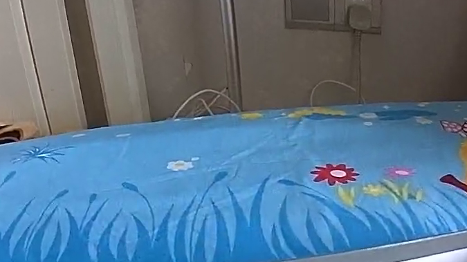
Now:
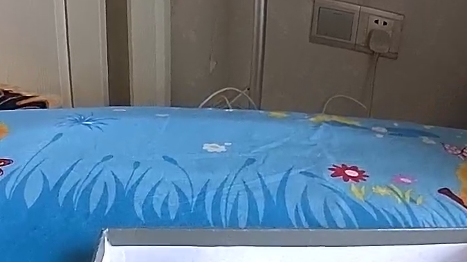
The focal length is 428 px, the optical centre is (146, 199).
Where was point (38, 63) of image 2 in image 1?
[8, 91]
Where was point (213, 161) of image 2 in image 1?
[178, 182]
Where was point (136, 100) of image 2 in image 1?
[111, 117]
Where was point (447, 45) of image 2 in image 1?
[432, 11]
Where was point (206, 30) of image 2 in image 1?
[175, 32]
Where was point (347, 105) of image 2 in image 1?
[335, 90]
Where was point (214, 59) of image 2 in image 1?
[188, 61]
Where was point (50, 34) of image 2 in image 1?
[16, 59]
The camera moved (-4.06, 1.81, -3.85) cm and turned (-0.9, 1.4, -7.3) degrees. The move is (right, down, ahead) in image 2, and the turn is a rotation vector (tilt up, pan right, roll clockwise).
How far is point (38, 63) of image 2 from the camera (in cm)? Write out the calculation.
Match in image 1: (8, 91)
Lens distortion: too large to triangulate
Estimated depth ≈ 84.4 cm
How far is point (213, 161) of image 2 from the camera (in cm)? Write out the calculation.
Match in image 1: (178, 182)
Lens distortion: small
Corrected for the turn = (178, 182) rotated by (0.9, -1.4, 7.3) degrees = (170, 179)
Disparity in x = 170 - 213 = -43 px
Pixels from centre = 170 - 146 = 24 px
Depth = (focal length × move right - pixels from centre × move ahead) / disparity = (428 × (-4.06) - 24 × (-3.85)) / (-43) = (-1737.68 - (-92.4)) / (-43) = -1645.28 / (-43) = 38.3 cm
